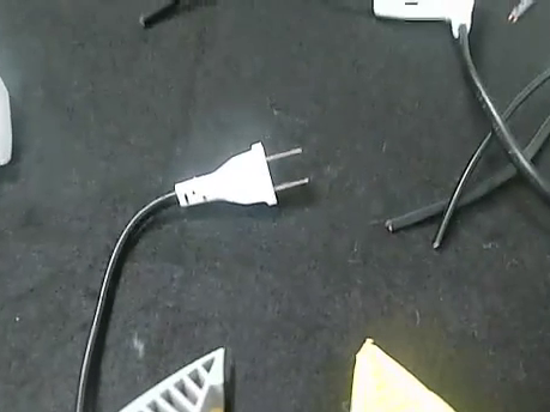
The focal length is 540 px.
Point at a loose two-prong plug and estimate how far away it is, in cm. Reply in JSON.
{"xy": [236, 186], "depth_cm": 21.5}
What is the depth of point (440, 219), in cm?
21.7
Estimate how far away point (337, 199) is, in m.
0.22
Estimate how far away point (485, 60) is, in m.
0.26
